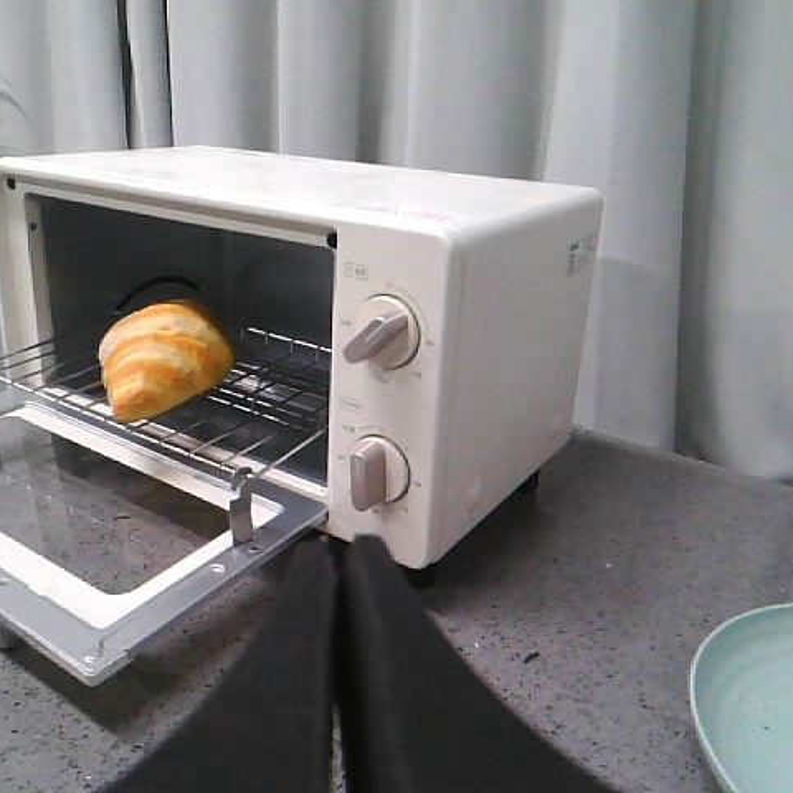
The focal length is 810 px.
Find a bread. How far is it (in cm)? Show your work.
Location: (164, 354)
Edges: (103, 382), (220, 330)
Span in pixels = sqrt((220 - 103)^2 + (382 - 330)^2) = 128 px
Physical span: about 7.9 cm
Depth = focal length * physical span / span in pixels = 810 * 7.9 / 128 = 50.0 cm
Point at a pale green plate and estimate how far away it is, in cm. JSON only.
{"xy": [780, 676], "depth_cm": 38.8}
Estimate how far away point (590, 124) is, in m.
0.600
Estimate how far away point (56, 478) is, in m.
0.561
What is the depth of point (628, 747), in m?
0.355
